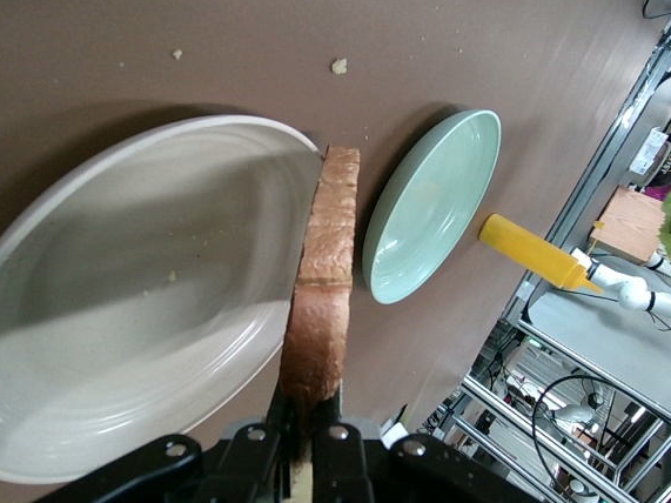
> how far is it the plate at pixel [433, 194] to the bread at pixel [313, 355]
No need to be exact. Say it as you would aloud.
three hundred thirty-nine millimetres
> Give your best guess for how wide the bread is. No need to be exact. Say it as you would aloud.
seventeen millimetres
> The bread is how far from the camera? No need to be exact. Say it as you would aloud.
one hundred twenty-seven millimetres
